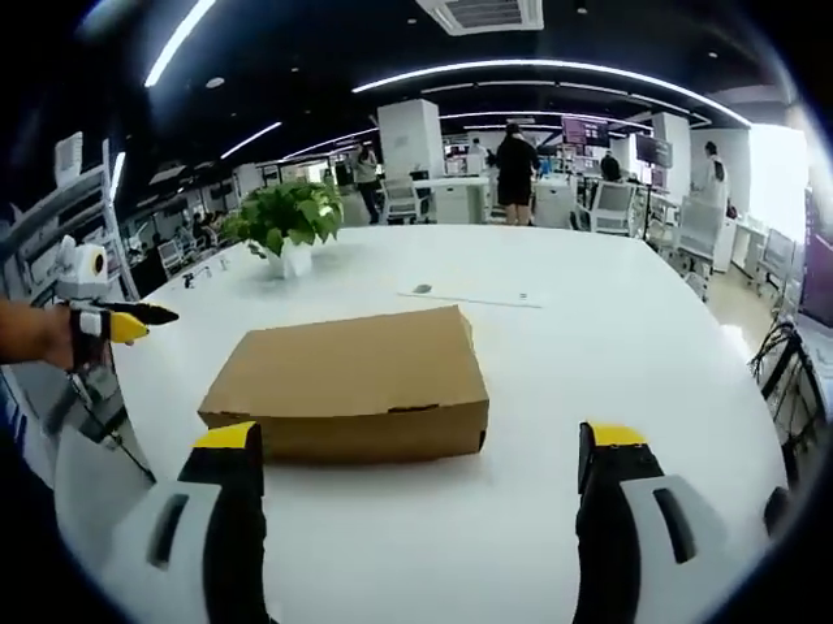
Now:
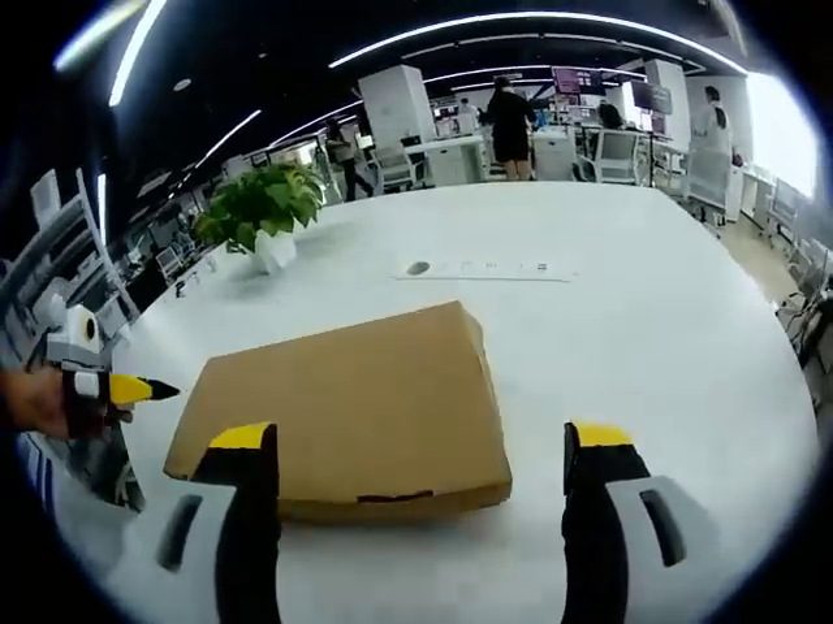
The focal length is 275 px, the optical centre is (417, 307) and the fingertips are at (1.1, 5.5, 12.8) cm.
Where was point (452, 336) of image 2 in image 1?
[449, 329]
